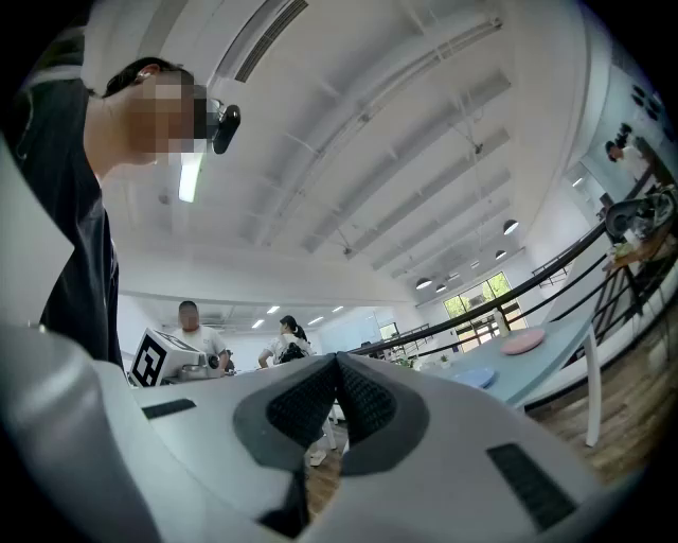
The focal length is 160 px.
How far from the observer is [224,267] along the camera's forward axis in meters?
2.418

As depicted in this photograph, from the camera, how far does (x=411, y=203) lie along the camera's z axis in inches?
144.28

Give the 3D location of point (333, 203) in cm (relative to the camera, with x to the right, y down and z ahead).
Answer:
(-9.8, -145.5, 308.4)

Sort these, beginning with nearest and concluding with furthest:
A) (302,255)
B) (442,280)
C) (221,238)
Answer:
(221,238)
(302,255)
(442,280)

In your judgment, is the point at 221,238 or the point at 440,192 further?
the point at 440,192

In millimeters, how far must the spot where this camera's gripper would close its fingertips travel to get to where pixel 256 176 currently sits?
2706

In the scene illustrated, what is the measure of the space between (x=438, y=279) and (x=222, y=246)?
7.950m

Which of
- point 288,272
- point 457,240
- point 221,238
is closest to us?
point 221,238

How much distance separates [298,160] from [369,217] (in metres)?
2.348

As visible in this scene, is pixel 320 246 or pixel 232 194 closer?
pixel 232 194

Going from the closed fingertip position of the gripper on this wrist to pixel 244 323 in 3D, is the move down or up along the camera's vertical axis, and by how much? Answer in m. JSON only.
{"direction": "down", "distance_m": 1.869}

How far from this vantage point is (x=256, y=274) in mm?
2802

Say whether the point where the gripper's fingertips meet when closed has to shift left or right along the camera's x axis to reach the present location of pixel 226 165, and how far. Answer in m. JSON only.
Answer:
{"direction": "left", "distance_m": 1.571}

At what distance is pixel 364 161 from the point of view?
2424 mm

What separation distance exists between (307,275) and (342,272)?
1.277 metres

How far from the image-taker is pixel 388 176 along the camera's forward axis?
8.509ft

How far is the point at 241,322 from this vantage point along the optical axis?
18.210 feet

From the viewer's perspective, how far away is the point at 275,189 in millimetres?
2208

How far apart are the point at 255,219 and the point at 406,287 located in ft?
22.263

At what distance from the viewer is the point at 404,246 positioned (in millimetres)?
5211

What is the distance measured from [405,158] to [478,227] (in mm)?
4334

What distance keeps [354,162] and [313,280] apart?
101.99 inches

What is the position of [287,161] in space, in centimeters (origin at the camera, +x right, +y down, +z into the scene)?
(-74.0, -166.1, 200.8)

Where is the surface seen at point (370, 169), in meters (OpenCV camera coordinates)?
(0.590, -1.929, 2.583)

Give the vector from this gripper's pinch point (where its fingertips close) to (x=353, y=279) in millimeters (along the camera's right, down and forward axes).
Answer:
(474, 94, 4739)

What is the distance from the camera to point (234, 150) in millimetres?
1598

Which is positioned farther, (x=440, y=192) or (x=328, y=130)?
(x=440, y=192)
